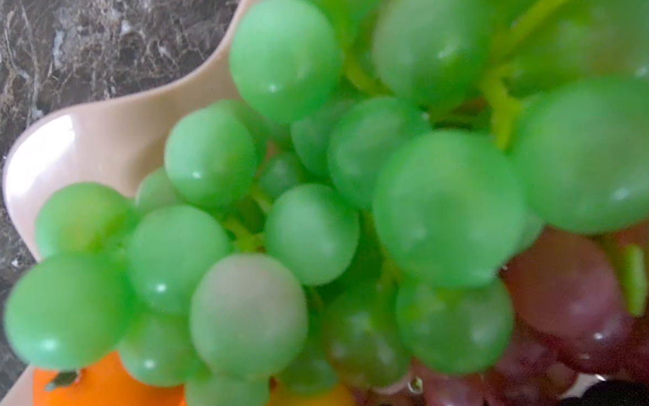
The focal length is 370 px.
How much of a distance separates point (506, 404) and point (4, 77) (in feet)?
0.809

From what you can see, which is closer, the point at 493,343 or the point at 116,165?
the point at 493,343

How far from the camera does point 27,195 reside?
0.098 metres

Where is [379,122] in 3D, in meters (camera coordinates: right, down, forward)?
(0.009, -0.012, 0.059)

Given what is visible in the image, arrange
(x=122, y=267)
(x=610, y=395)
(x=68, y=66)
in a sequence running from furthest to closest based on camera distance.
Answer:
(x=68, y=66), (x=610, y=395), (x=122, y=267)

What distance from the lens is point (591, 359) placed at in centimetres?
8.5

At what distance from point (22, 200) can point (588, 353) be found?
0.478 feet

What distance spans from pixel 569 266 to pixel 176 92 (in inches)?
3.81

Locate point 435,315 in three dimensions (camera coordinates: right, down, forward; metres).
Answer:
(0.017, 0.017, 0.059)

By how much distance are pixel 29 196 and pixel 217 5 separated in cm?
9.9

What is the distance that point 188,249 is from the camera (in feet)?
0.196

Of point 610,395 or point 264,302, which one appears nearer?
point 264,302

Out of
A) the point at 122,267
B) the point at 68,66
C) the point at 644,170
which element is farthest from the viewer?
the point at 68,66

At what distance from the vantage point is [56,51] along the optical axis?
6.69 inches

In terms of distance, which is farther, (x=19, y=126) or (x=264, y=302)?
(x=19, y=126)

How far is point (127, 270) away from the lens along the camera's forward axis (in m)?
0.062

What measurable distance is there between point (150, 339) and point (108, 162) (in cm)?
5.7

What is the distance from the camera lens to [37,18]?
0.171 metres

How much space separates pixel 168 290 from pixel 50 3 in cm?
18.0

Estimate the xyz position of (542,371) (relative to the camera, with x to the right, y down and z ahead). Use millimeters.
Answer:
(54, 39, 92)

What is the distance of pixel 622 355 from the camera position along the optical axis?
0.277 feet

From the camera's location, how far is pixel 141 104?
0.321 ft

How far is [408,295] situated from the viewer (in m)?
0.063
